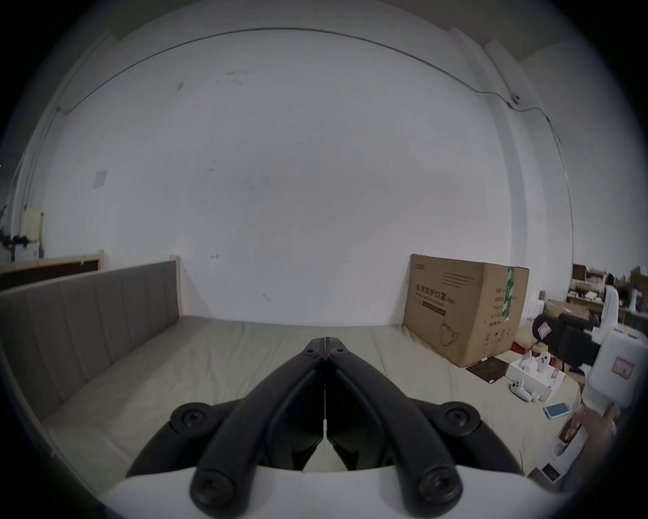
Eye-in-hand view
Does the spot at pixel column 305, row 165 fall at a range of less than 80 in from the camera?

yes

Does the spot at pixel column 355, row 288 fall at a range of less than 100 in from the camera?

yes

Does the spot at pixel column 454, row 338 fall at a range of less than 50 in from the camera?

yes

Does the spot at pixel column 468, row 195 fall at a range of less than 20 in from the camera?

no

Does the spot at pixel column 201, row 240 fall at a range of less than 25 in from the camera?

no

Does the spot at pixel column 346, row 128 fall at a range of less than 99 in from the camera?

yes

